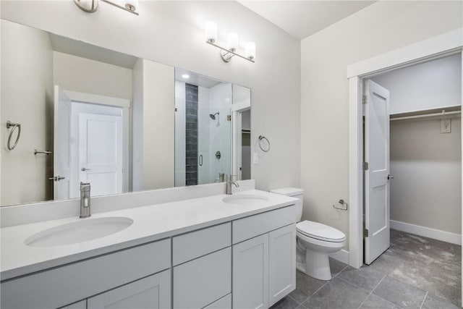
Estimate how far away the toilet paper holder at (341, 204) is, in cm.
215.0
